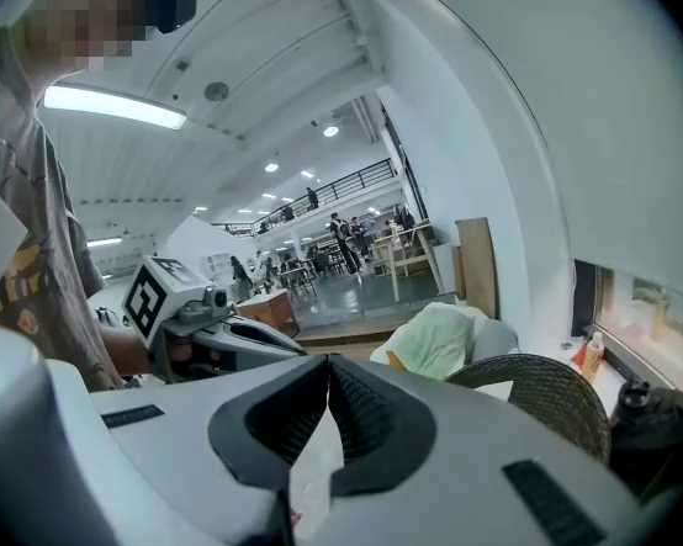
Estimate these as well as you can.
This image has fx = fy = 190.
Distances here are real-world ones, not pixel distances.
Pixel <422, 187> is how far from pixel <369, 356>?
2.43 meters.
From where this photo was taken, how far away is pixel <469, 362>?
0.88 meters.
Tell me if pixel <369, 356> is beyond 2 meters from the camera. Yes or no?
No.
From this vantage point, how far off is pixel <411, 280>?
2.72 meters.
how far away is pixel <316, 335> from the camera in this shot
2.10 meters.
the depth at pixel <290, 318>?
2.36 meters.
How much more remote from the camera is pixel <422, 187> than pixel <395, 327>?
0.81 meters.
